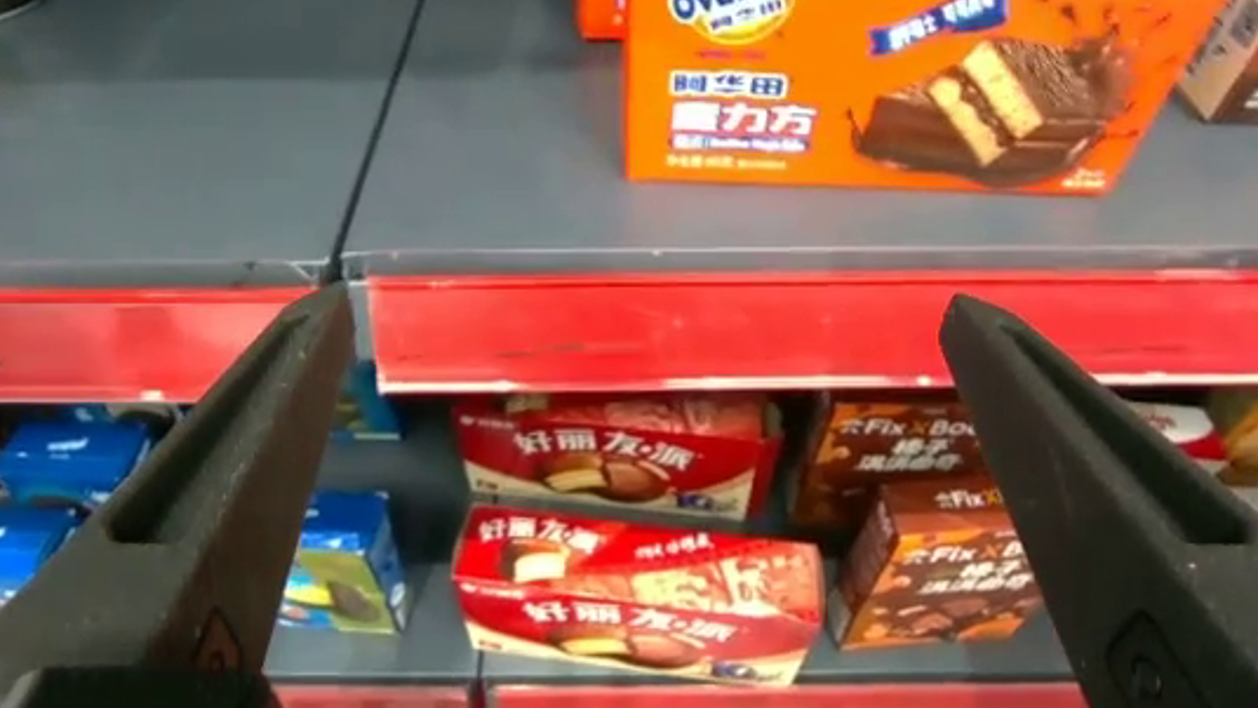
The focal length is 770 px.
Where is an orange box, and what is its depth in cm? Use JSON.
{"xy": [918, 52], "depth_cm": 23.4}
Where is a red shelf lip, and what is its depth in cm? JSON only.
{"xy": [1174, 325], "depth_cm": 25.3}
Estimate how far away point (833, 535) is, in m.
0.615
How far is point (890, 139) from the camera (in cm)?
25.7
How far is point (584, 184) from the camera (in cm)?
27.8
